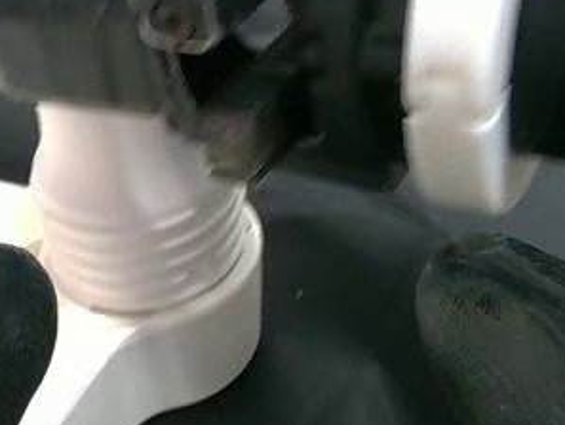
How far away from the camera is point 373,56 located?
0.10 m

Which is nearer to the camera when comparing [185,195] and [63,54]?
[63,54]

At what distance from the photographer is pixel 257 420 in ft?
0.62

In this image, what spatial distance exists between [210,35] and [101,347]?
0.317 ft

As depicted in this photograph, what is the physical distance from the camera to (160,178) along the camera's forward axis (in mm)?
156

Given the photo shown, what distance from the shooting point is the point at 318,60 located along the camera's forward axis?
0.10m

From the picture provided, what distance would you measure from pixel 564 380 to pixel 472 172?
0.099 feet

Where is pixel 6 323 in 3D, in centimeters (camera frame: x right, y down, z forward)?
(-2.9, 1.2, 7.9)

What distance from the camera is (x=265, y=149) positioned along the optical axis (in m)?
0.10

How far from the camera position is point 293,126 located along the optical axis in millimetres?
107

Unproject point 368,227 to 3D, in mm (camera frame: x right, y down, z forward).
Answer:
(25, 5, 240)

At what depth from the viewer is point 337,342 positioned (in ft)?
0.69

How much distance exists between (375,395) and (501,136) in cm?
11.7

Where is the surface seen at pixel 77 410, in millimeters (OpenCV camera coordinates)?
(-42, 41, 156)

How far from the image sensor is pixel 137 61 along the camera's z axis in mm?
102

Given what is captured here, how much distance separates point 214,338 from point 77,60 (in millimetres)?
94

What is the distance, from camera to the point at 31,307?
0.09 meters

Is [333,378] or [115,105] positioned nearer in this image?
[115,105]

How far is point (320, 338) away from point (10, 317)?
0.14 metres

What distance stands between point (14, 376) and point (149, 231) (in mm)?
83
